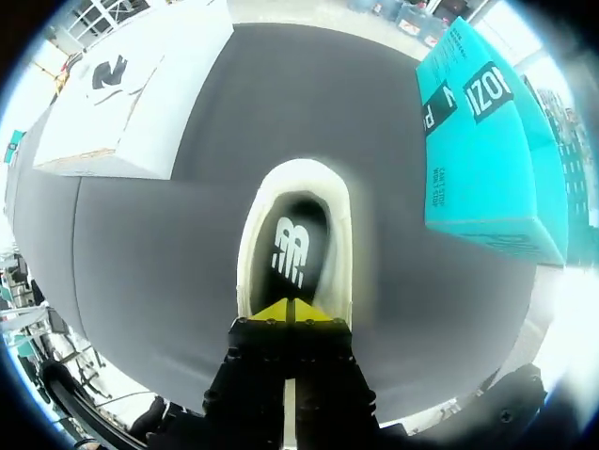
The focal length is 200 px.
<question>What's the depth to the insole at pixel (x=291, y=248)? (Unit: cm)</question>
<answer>13.9</answer>
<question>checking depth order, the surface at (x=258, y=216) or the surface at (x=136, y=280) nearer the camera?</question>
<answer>surface at (x=258, y=216)</answer>
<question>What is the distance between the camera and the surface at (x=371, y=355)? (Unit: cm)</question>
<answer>21.0</answer>
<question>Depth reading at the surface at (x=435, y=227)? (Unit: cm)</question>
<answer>20.4</answer>
